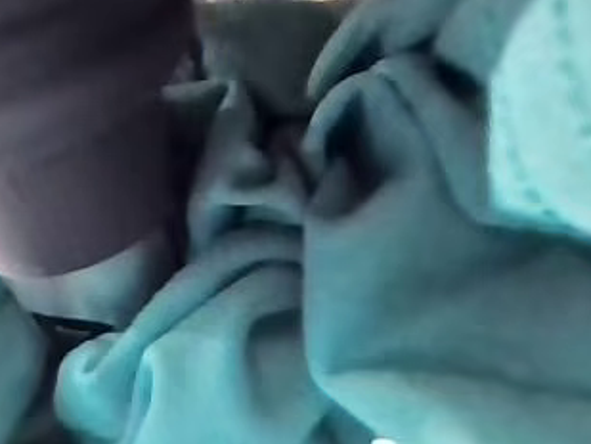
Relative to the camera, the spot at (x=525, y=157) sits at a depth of 81 millimeters.
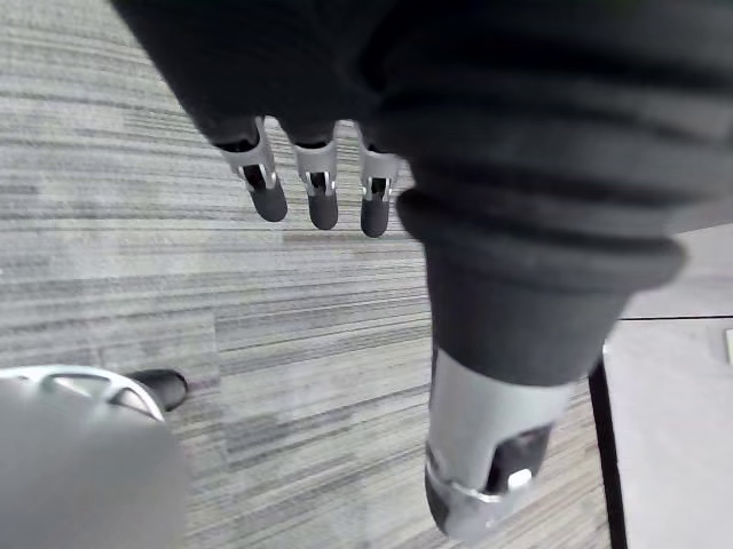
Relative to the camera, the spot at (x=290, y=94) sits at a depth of 72 millimeters.
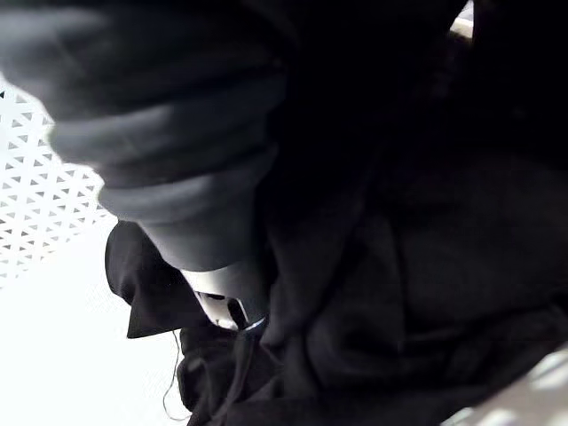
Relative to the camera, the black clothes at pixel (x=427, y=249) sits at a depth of 79 millimeters.
